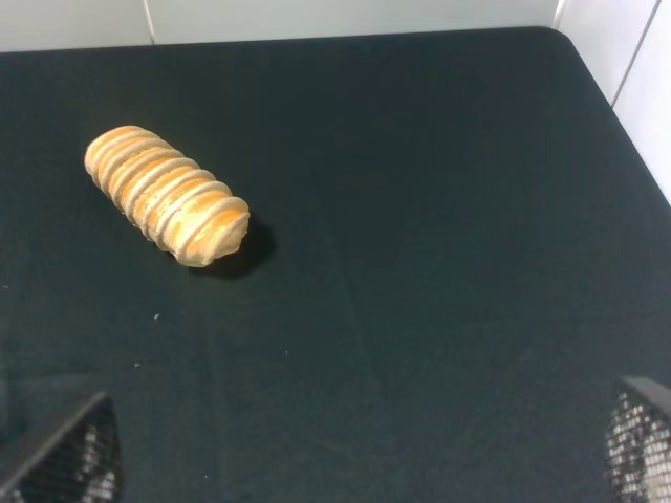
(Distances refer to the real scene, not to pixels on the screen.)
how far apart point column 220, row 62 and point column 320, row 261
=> 10.5 inches
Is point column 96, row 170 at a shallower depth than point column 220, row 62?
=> yes
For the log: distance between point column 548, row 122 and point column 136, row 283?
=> 15.1 inches
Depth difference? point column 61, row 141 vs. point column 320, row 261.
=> 2.9 inches
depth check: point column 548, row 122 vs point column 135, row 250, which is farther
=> point column 548, row 122
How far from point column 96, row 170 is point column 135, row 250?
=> 2.6 inches
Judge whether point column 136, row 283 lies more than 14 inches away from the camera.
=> yes
